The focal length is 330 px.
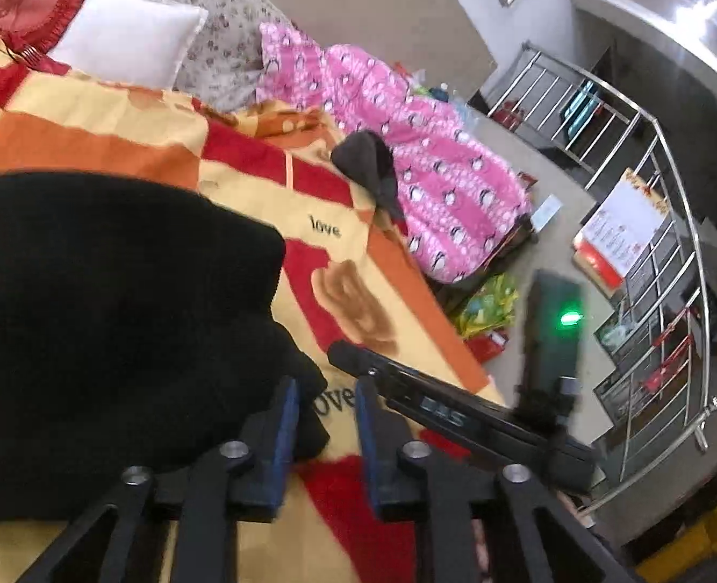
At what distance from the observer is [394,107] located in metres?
1.017

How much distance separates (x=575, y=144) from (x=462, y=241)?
163.5 cm

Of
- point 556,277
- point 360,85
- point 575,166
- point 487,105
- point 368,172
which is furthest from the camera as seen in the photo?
point 487,105

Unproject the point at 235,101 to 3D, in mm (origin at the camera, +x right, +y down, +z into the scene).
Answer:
(-353, -573, 822)

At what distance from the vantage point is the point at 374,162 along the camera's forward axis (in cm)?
51.5

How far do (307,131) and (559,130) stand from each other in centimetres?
196.7

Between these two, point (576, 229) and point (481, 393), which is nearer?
point (481, 393)

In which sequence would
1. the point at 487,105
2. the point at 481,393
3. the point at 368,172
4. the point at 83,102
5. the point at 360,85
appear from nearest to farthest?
the point at 83,102
the point at 481,393
the point at 368,172
the point at 360,85
the point at 487,105

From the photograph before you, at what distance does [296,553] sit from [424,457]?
10.3 cm

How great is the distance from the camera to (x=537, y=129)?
1.890 metres

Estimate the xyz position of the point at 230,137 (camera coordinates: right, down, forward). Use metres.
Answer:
(-0.153, -0.191, 0.355)

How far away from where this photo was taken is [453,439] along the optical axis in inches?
5.37

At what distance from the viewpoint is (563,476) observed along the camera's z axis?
0.116 meters

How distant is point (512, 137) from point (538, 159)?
0.228m

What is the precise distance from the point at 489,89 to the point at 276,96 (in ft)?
6.039

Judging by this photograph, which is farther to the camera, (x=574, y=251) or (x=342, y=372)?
(x=574, y=251)

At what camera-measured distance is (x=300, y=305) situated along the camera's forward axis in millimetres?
276

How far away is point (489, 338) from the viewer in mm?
1615

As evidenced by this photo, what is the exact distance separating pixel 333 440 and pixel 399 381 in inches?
2.54

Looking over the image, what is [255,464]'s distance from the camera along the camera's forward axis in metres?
0.072

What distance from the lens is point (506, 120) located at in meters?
2.008

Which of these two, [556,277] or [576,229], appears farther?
[576,229]

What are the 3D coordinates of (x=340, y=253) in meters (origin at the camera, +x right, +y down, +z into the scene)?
(-0.022, -0.048, 0.409)
